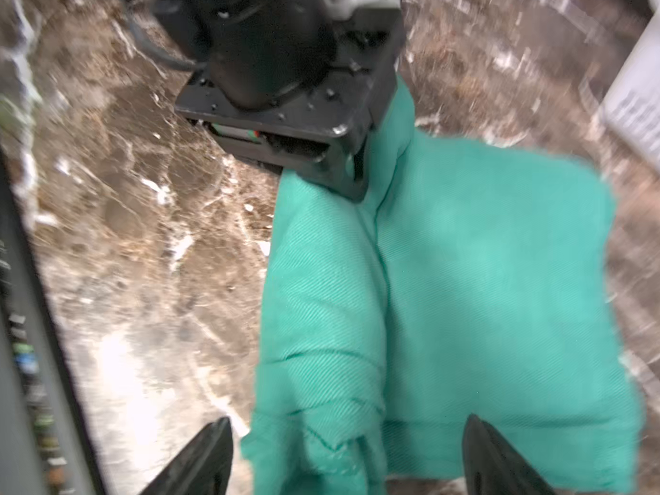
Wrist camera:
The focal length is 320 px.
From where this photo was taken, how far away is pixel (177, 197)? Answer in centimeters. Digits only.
25
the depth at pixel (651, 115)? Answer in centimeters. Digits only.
27
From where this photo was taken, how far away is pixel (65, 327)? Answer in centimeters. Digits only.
21
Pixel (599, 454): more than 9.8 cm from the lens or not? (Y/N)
Y
